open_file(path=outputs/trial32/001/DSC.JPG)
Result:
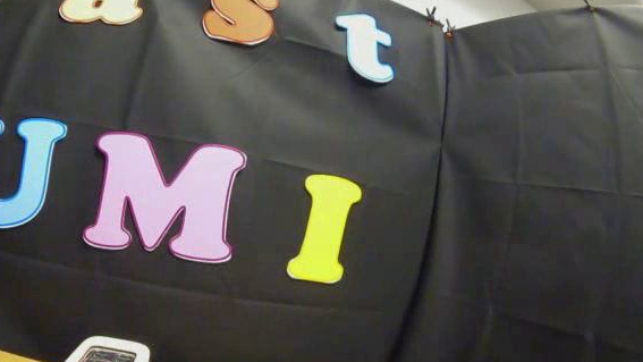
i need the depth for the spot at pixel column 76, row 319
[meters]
0.659
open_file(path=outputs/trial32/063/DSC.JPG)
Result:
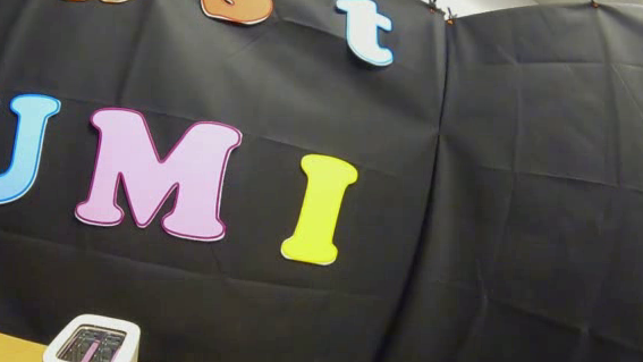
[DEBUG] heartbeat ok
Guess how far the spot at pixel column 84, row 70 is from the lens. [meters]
0.706
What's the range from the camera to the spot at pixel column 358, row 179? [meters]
1.004
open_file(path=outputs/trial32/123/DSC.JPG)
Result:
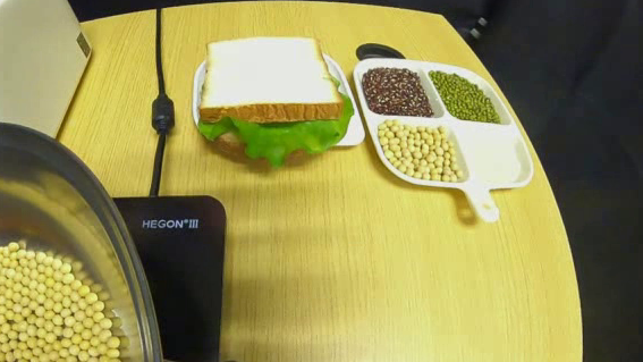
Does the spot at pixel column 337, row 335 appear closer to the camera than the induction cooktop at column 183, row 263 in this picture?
no
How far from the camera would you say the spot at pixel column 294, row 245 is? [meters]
0.237
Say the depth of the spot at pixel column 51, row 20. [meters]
0.246
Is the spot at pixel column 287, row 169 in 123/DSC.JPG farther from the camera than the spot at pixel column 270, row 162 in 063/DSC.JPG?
no
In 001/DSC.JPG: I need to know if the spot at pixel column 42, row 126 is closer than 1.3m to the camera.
yes
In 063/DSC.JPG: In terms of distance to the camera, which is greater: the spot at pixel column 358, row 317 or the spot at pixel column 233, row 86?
spot at pixel column 358, row 317
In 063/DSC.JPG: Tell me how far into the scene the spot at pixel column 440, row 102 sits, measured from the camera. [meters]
1.182
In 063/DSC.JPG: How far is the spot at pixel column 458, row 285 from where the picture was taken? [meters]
0.991
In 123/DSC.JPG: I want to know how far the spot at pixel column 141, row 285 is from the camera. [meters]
0.099
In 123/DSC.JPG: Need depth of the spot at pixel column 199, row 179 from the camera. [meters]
0.261
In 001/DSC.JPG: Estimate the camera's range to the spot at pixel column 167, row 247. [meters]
0.774
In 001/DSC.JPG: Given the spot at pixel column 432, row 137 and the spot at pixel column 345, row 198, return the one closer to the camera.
spot at pixel column 345, row 198
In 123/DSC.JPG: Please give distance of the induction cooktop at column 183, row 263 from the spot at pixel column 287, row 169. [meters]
0.123
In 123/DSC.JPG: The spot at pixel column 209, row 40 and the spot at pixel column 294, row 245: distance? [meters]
0.283
